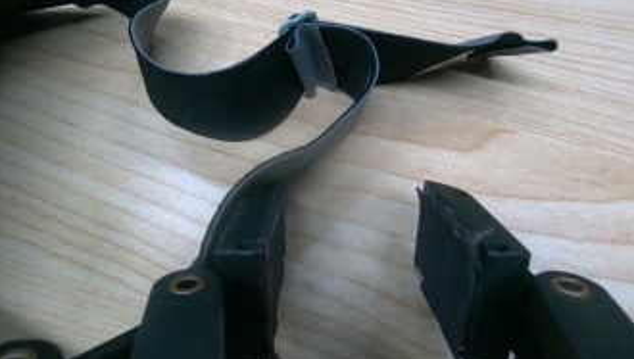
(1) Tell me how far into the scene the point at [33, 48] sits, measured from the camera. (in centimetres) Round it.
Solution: 16 cm
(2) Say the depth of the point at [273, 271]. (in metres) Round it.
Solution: 0.08 m
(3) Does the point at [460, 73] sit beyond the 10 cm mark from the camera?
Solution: Yes
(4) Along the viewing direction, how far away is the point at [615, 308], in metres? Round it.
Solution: 0.06 m
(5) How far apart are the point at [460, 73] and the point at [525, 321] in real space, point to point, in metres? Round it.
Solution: 0.10 m
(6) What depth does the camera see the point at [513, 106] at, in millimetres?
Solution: 142 mm
